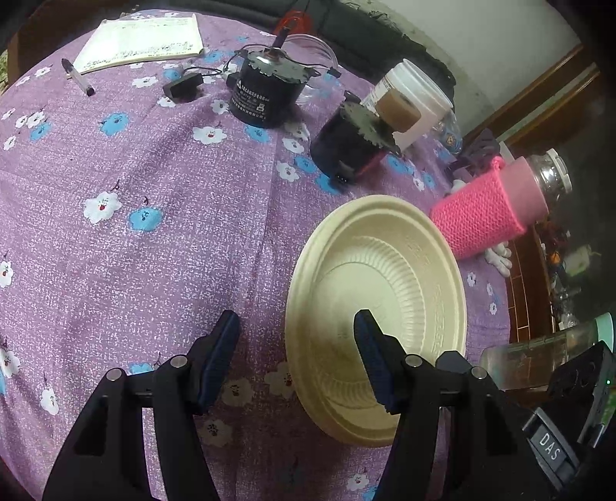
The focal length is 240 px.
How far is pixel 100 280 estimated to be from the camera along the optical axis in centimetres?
9.4

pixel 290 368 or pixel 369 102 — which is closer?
pixel 290 368

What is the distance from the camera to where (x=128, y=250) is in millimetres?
107

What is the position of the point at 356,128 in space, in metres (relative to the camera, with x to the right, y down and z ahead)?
(0.045, -0.092, 0.155)

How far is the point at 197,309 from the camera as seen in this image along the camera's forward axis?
0.11 metres

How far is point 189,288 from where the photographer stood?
0.12 meters

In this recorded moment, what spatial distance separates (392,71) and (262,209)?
0.734 feet

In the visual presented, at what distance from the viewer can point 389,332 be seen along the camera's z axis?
0.16 m

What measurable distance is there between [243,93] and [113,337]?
194mm

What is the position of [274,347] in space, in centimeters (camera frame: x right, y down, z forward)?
(-1.2, 5.3, 12.5)

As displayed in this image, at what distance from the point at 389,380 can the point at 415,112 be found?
0.580 ft

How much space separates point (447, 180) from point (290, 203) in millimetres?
318

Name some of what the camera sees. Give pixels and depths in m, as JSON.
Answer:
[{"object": "floral bench", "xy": [154, 251], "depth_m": 0.114}]

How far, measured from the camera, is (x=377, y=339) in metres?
0.09

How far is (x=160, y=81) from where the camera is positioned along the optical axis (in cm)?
15.6

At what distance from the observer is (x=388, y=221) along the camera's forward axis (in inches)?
5.49

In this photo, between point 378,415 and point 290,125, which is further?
point 290,125

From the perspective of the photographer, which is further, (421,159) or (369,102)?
(421,159)
